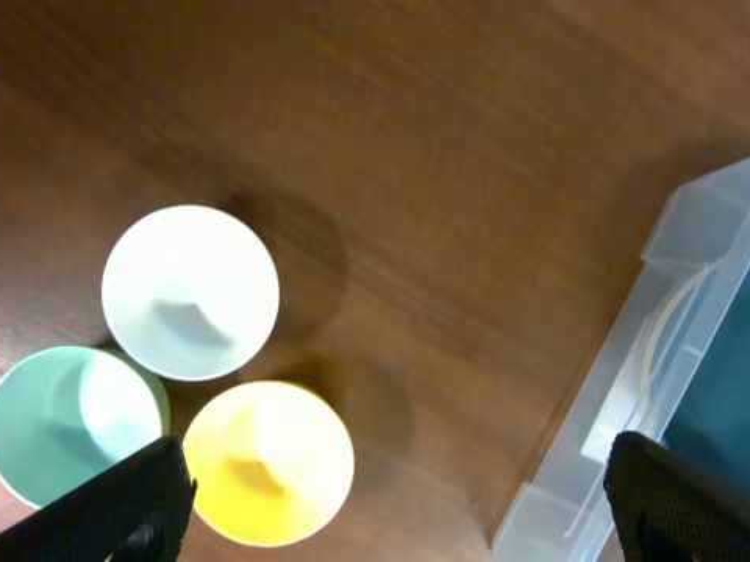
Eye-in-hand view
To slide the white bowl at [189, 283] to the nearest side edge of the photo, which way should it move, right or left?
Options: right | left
left
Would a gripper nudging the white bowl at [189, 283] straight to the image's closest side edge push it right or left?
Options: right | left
left
